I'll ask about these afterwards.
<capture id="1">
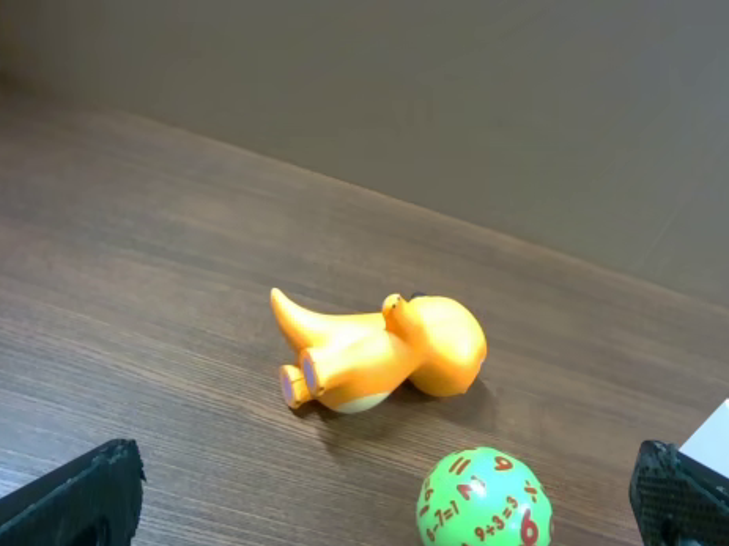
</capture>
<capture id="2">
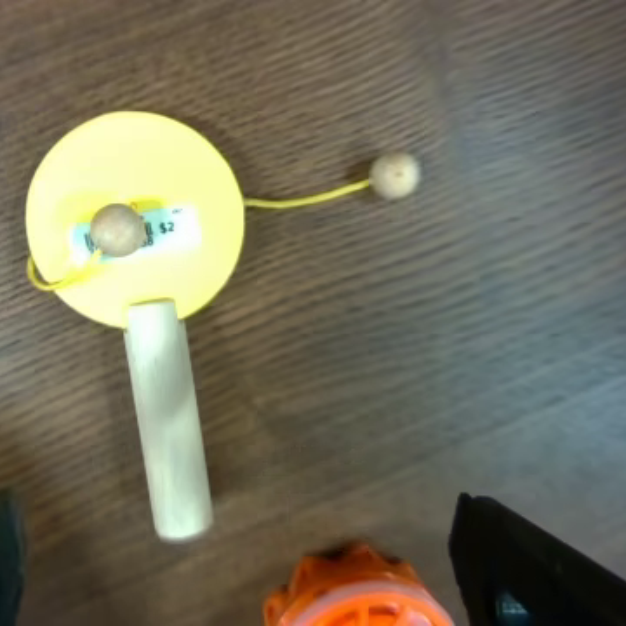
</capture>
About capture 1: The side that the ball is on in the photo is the right.
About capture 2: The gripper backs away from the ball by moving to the right.
